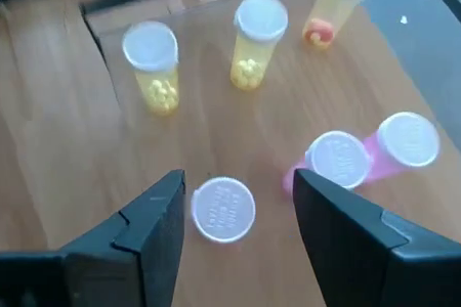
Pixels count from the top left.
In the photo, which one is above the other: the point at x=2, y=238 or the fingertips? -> The fingertips.
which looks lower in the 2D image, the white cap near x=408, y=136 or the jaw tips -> The jaw tips.
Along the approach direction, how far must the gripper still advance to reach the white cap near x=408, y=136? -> 0.044 m.
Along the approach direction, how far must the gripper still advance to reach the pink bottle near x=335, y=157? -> 0.036 m.
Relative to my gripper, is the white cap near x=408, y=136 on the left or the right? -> Right.
